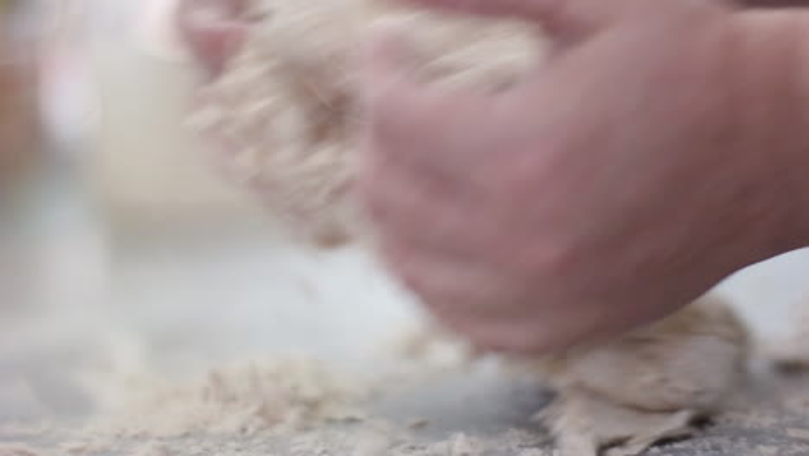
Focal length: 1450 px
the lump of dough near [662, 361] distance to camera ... 53 cm
